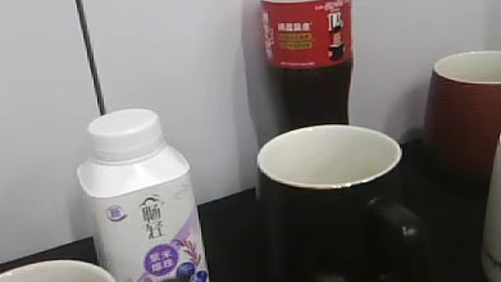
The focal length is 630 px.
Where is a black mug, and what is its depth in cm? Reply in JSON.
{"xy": [324, 215], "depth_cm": 32.7}
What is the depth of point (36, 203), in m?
0.45
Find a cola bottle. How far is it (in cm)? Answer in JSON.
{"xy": [304, 16], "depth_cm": 41.0}
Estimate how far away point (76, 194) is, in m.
0.46
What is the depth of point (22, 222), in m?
0.45
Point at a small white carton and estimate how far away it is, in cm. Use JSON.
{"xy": [144, 215], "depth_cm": 33.1}
